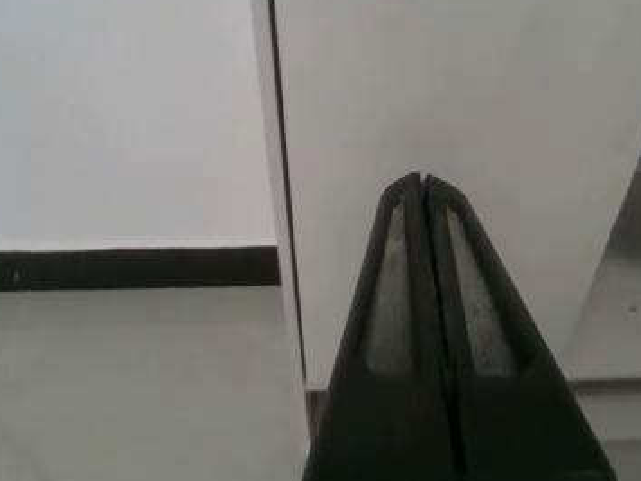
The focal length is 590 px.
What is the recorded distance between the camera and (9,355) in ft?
2.76

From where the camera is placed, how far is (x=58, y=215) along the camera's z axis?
32.53 inches

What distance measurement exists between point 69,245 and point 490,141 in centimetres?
67.2

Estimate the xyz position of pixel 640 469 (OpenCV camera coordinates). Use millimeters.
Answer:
(391, 281, 684)

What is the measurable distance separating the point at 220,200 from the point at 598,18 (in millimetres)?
570

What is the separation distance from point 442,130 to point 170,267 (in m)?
0.59

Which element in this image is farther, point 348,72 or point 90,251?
point 90,251

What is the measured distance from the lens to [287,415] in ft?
2.47

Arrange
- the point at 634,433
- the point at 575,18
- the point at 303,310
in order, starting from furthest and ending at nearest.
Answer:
the point at 634,433, the point at 303,310, the point at 575,18

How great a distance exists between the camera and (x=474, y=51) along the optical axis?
1.120 feet

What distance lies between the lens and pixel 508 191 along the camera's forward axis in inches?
16.43

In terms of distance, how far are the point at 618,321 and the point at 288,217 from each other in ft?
1.48

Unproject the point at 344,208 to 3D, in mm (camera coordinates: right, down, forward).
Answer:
(18, -24, 419)

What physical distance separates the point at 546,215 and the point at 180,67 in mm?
448

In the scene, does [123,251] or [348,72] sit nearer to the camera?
[348,72]

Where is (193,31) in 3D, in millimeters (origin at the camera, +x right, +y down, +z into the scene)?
(-139, -231, 647)

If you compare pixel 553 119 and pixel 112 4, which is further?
pixel 112 4

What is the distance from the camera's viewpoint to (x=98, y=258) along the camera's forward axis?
867 millimetres

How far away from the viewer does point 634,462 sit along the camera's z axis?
691mm

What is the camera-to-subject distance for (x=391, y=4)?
0.32 meters

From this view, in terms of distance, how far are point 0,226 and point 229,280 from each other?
31.9cm

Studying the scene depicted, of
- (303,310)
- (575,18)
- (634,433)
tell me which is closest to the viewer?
(575,18)

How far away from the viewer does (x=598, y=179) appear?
41.4 cm
